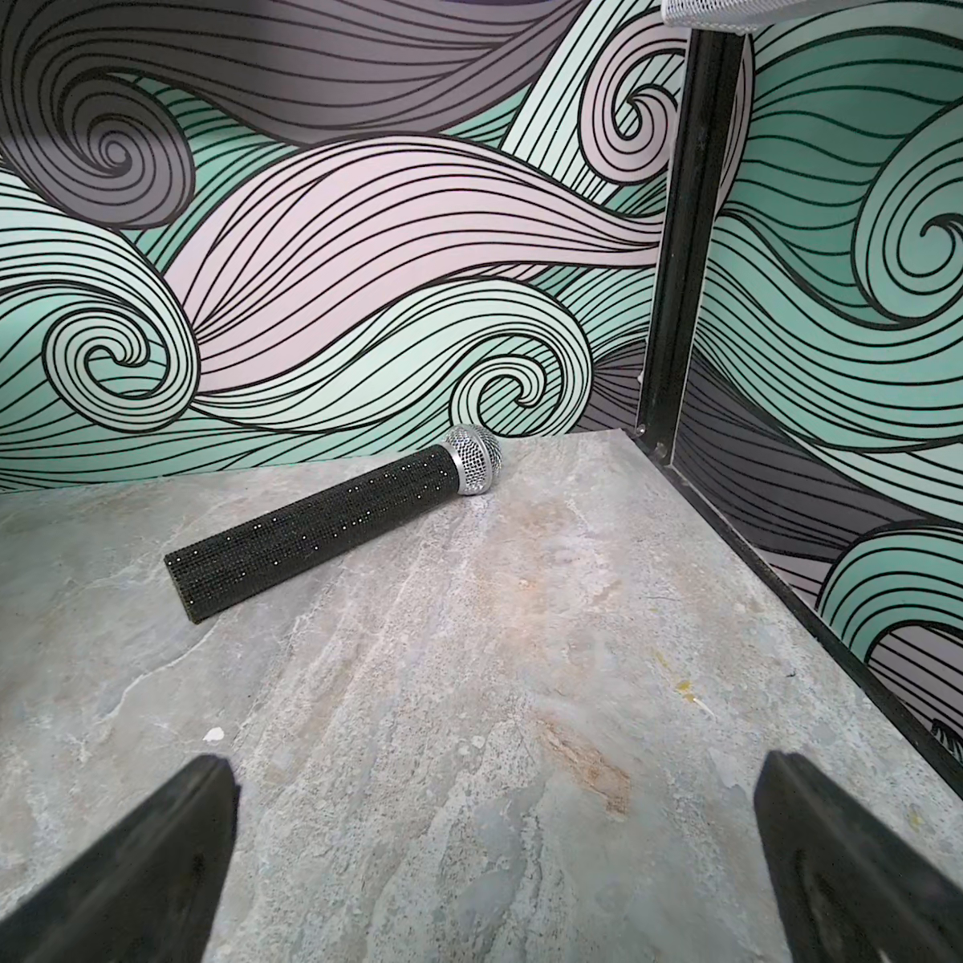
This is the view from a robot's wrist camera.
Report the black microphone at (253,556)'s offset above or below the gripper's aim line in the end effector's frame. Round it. Down: 9 cm
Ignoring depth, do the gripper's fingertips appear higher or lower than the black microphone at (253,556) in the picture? Lower
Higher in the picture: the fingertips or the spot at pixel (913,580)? The spot at pixel (913,580)
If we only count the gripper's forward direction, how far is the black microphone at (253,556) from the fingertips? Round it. 20 cm
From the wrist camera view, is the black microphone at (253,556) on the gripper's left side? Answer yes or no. Yes
